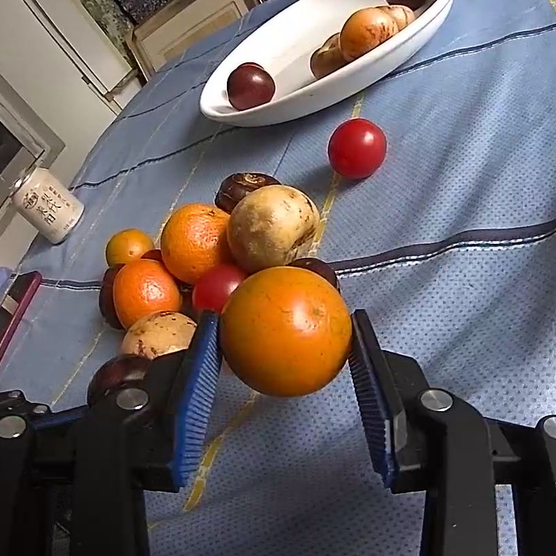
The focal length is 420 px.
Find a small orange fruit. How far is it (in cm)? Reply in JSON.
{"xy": [287, 330], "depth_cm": 10.2}
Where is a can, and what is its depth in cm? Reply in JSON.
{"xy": [47, 208], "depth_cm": 43.9}
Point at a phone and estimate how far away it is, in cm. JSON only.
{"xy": [6, 330], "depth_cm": 38.0}
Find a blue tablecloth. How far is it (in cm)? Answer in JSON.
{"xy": [396, 307], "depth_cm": 15.7}
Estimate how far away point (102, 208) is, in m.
0.450
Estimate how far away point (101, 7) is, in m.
1.554
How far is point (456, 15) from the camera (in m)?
0.293
